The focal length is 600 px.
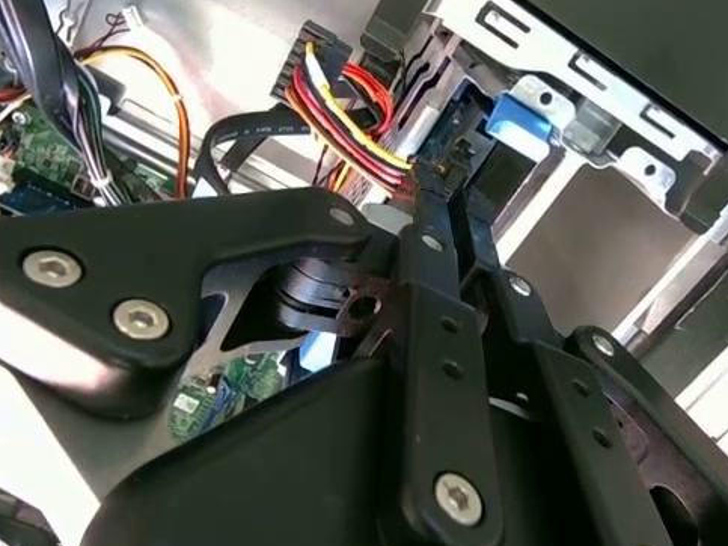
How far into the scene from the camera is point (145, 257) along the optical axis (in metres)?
0.081

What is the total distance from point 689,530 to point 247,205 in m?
0.087

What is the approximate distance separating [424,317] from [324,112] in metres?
0.085

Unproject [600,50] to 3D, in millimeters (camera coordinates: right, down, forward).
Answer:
(52, -49, 127)

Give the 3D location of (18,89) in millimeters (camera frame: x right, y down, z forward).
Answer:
(-152, -81, 267)

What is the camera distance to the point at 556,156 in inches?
6.28

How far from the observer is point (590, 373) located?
97 millimetres

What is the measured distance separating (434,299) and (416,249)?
2.3 cm

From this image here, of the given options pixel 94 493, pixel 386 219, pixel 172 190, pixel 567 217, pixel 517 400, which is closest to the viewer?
pixel 94 493

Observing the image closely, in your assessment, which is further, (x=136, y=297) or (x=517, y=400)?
(x=517, y=400)

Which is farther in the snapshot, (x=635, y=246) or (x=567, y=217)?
(x=567, y=217)

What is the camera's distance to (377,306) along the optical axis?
0.111m

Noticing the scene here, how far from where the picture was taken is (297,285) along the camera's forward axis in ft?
0.367

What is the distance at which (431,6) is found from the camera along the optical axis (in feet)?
0.422

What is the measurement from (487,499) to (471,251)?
2.98 inches

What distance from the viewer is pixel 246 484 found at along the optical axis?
6.4cm

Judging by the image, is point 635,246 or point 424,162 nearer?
point 424,162

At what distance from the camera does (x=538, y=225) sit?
29.2 cm

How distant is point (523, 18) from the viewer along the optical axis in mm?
128

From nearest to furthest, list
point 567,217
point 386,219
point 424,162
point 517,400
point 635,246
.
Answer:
point 517,400
point 386,219
point 424,162
point 635,246
point 567,217

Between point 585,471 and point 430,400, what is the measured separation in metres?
0.022

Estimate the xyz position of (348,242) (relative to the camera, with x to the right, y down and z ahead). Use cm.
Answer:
(-0.3, -0.6, 11.2)

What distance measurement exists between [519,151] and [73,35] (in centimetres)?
18.6
